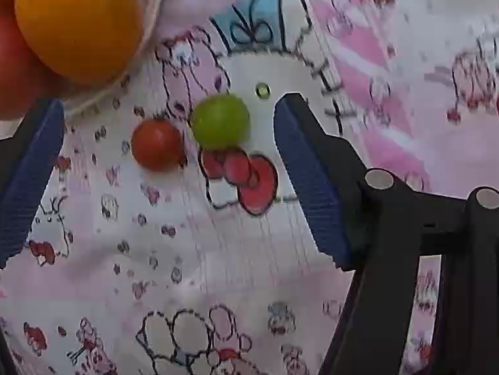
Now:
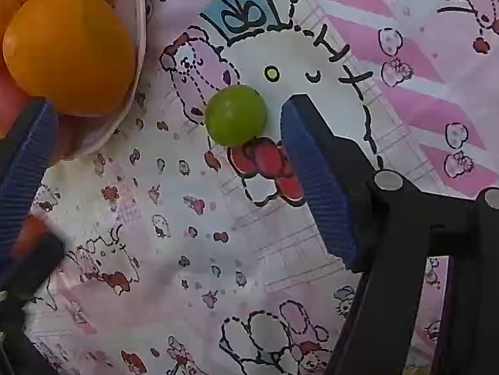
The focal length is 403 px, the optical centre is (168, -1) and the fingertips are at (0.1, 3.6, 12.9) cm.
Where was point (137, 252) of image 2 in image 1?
[74, 227]
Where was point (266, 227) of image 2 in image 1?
[217, 230]
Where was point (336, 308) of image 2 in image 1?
[267, 320]
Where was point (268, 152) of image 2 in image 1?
[239, 162]
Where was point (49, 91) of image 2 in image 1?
[52, 48]
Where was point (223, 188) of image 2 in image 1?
[184, 184]
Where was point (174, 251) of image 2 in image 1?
[116, 234]
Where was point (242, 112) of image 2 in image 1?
[228, 118]
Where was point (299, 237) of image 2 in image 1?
[248, 246]
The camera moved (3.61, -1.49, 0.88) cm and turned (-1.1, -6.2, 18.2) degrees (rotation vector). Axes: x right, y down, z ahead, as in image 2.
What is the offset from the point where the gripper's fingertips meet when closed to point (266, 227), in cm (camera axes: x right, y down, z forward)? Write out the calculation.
Match in image 1: (217, 230)
Lens distortion: large, but it has little effect on this depth
Without the rotation = (217, 230) rotated by (1.1, 6.2, -18.2) degrees = (331, 192)
Parallax in x = 331 - 266 = 65 px
Pixels from centre = 331 - 168 = 163 px
Depth = (focal length · move right - pixels from centre · move ahead) / parallax = (403 · 3.61 - 163 · 0.88) / 65 = (1454.83 - 143.44) / 65 = 1311.39 / 65 = 20.2 cm
Right of the camera ≈ 5.7 cm
Down from the camera ≈ 13.2 cm
Offset = (right, down, depth) - fingertips = (5.7, 13.2, 20.2) - (0.1, 3.6, 12.9) = (5.6, 9.6, 7.3) cm
Between the fingers? no
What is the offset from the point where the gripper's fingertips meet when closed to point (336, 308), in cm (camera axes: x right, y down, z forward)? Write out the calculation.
Match in image 1: (267, 320)
Lens distortion: too large to triangulate
Estimated depth ≈ 15.0 cm
Right of the camera ≈ 8.8 cm
Down from the camera ≈ 16.1 cm
Offset = (right, down, depth) - fingertips = (8.8, 16.1, 15.0) - (0.1, 3.6, 12.9) = (8.7, 12.5, 2.1) cm
Between the fingers? no
